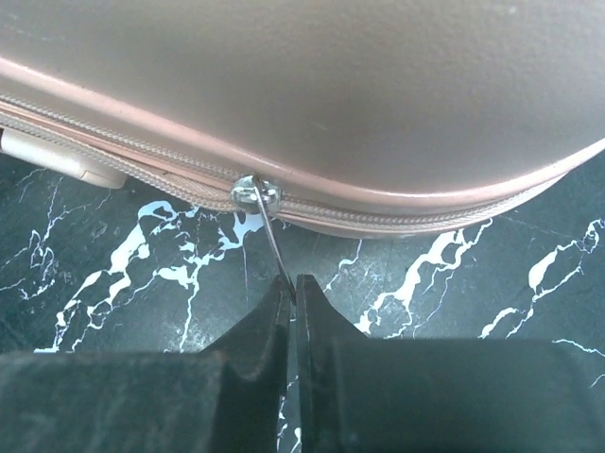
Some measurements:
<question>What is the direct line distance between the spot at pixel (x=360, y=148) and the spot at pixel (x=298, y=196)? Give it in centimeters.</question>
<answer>2.7 centimeters.</answer>
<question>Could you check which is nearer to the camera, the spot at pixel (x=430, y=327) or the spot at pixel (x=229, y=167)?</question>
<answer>The spot at pixel (x=229, y=167).</answer>
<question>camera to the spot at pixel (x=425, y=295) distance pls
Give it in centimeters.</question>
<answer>23.6 centimeters.</answer>
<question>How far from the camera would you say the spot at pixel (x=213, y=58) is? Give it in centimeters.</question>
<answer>8.1 centimeters.</answer>
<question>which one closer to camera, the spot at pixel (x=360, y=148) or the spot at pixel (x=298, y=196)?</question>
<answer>The spot at pixel (x=360, y=148).</answer>
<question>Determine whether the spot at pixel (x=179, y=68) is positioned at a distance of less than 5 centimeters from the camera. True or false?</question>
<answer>False.</answer>
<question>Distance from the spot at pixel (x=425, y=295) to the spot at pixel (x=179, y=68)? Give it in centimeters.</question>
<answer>19.3 centimeters.</answer>
